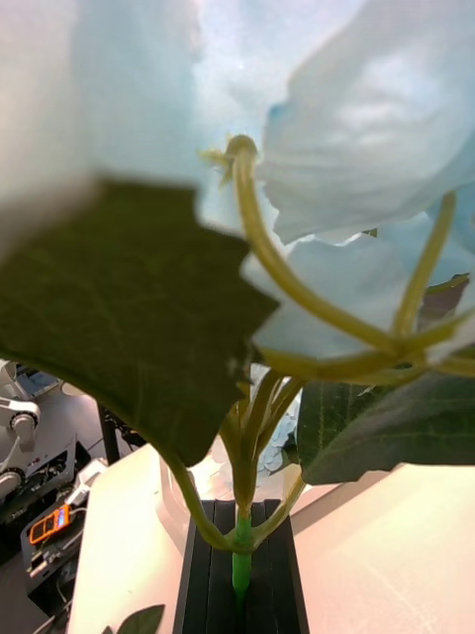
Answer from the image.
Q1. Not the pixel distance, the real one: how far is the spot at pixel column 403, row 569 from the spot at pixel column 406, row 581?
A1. Approximately 15 millimetres.

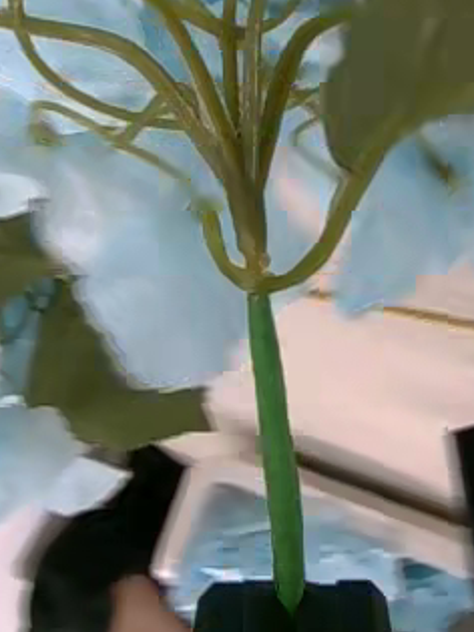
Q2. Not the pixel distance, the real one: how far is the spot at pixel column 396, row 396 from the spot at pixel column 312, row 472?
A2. Approximately 270 millimetres.

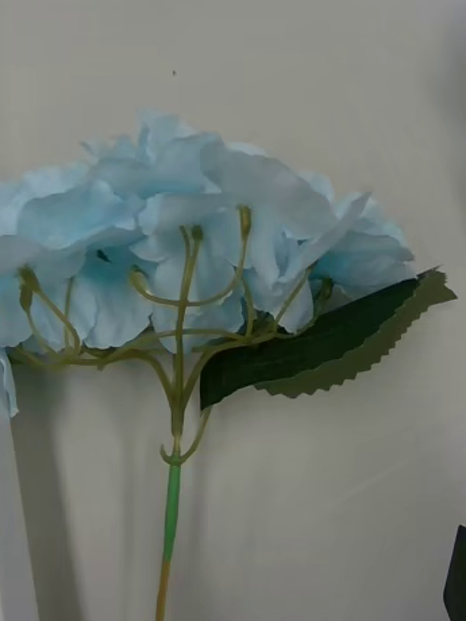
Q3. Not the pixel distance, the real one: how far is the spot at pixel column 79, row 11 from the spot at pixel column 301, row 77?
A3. Approximately 116 millimetres.

